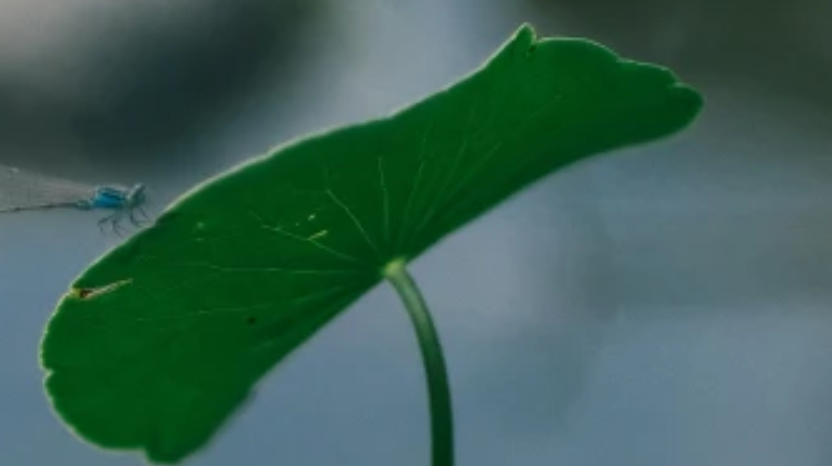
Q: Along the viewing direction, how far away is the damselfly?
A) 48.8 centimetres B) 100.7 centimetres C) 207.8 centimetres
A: A
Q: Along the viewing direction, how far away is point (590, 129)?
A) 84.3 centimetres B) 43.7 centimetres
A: B
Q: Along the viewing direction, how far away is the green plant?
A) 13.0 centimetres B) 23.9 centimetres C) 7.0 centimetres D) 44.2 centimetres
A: D
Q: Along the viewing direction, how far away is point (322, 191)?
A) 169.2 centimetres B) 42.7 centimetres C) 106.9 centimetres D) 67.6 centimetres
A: B
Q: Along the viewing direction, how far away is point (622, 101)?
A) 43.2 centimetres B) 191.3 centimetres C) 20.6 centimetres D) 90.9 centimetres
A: A
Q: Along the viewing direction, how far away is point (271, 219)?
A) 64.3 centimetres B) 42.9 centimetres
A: B
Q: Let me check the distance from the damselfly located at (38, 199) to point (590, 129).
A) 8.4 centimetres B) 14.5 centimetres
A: A
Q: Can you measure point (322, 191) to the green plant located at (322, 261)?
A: 1.7 centimetres
